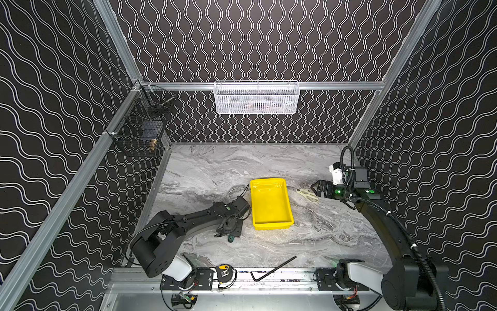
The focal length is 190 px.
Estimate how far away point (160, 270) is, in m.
0.457
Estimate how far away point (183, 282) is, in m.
0.637
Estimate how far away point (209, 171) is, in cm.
109.5
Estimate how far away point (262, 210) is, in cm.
93.4
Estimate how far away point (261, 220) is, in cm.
92.7
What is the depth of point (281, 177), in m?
1.076
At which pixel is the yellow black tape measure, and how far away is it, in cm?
(224, 271), 75.0 cm
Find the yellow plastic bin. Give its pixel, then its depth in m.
(271, 207), 0.940 m
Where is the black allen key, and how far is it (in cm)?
(277, 267), 78.2 cm
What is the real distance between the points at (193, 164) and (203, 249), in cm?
48.5
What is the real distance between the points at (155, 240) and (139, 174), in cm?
60.5
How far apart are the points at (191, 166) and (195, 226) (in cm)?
66.4
